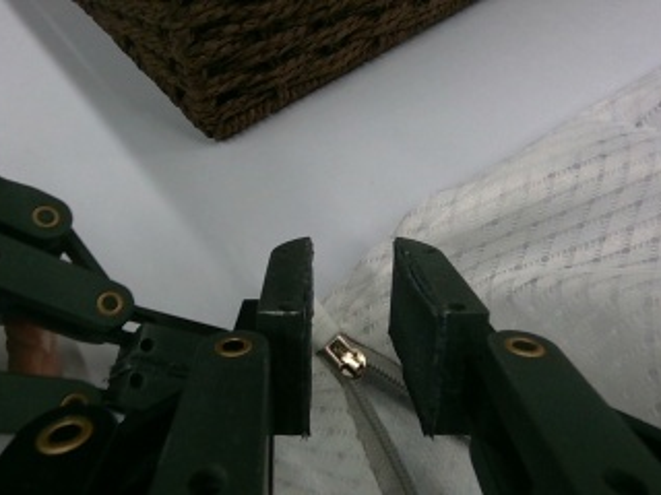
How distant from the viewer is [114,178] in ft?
0.566

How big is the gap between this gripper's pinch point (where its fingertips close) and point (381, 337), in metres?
0.018

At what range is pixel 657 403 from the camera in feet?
0.371

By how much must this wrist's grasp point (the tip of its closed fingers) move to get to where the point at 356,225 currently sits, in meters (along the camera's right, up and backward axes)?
(0.004, 0.014, -0.039)

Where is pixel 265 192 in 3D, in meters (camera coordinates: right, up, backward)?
(-0.024, 0.020, -0.163)

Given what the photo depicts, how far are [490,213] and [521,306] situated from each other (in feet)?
0.111

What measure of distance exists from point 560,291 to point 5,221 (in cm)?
14.1

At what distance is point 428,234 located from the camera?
14.7 centimetres

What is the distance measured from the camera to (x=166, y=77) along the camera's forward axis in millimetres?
179

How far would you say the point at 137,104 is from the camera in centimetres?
19.6

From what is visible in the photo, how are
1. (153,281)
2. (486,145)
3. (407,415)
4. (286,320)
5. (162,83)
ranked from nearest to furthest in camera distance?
1. (286,320)
2. (407,415)
3. (153,281)
4. (486,145)
5. (162,83)

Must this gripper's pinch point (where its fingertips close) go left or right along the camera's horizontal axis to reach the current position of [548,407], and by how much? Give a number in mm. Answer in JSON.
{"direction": "right", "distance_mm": 20}

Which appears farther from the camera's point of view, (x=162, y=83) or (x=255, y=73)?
(x=162, y=83)

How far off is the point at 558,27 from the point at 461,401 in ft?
0.645

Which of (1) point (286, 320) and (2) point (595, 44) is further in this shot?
(2) point (595, 44)

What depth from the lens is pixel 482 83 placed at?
18.6 centimetres

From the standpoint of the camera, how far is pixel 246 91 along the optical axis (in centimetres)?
16.7

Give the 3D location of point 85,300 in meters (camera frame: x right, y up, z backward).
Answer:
(-0.050, -0.011, -0.090)

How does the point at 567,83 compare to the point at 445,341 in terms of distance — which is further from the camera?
the point at 567,83

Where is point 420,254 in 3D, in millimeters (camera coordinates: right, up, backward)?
(17, -1, -89)

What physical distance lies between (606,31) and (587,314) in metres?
0.140

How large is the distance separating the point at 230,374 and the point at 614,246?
0.426 ft

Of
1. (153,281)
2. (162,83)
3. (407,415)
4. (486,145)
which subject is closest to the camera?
(407,415)

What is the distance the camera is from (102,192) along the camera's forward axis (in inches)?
6.65

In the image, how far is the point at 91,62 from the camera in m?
0.216

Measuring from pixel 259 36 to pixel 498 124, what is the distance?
0.309 feet

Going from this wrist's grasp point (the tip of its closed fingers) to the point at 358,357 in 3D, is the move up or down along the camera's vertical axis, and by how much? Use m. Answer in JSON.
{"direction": "down", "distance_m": 0.020}
